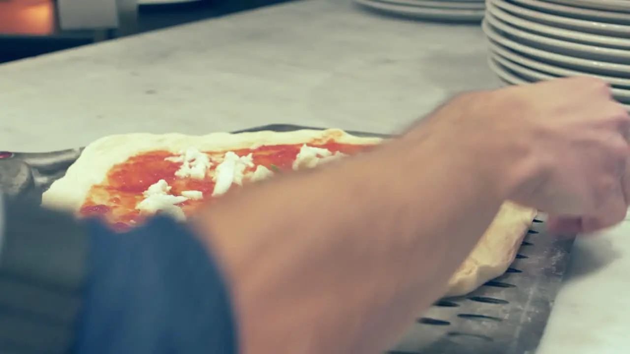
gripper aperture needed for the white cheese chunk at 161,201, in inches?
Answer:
1.2 inches.
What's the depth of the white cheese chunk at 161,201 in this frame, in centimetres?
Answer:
85.0 centimetres.
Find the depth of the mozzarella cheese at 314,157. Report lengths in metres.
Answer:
0.893 metres.
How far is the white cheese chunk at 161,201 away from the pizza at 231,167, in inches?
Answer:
2.8 inches.
